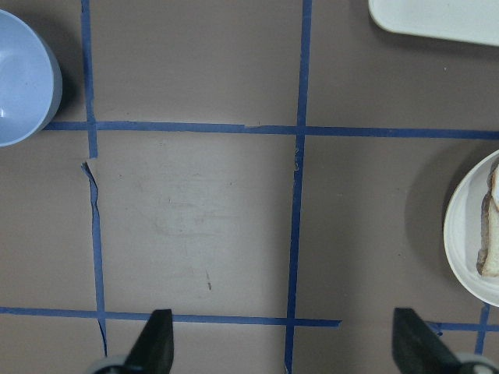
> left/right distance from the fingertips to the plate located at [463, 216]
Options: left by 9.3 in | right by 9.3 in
right by 9.3 in
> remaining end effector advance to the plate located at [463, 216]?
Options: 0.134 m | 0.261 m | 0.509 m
0.261 m
